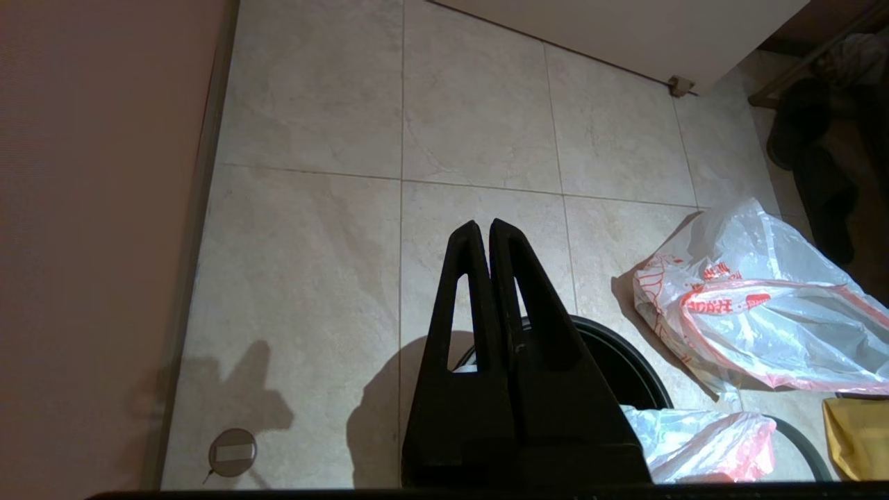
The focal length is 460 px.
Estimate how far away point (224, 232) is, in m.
0.700
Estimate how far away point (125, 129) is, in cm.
47.2
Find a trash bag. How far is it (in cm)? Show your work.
Pixel: (751, 306)
Endpoints: (712, 390), (827, 259)
Size in the image = sqrt((827 - 712)^2 + (390 - 259)^2) = 174 px
Real size ≈ 27.2 cm
Depth = focal length * real size / size in the image = 460 * 27.2 / 174 = 71.9 cm
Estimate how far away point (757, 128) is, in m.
1.045
